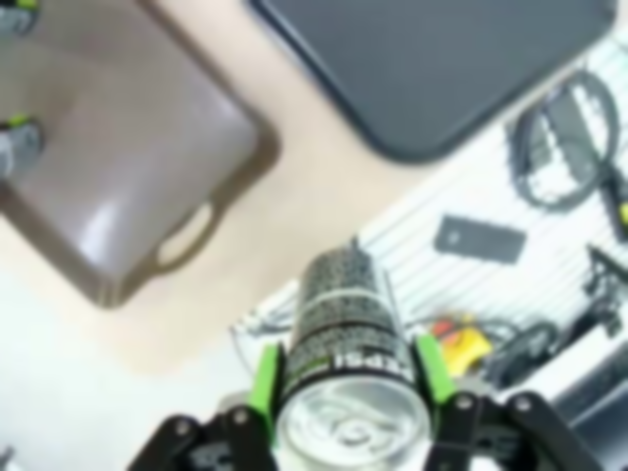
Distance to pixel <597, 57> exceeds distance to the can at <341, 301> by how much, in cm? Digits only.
30.1
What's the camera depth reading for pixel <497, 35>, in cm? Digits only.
30.3
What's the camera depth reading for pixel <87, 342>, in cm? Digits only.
44.7
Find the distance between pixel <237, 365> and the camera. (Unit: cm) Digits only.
65.7
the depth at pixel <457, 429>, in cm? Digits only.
8.9
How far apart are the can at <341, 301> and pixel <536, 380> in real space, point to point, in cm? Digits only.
75.2
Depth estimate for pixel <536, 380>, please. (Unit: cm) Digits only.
67.4
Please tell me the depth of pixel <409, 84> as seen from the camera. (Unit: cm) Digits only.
32.5
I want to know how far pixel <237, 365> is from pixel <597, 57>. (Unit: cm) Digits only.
80.4
